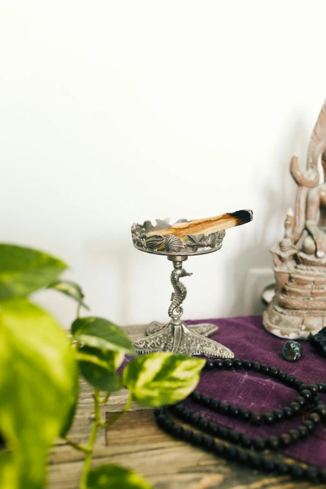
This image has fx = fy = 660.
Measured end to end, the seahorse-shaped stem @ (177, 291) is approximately 5.5cm.
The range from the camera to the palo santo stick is 60.9cm.
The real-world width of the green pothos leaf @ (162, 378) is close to 3.7cm.
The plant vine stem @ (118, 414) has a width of 0.4cm.
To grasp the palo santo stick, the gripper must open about 1.4cm.
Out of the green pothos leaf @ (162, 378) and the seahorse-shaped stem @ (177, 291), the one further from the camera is the seahorse-shaped stem.
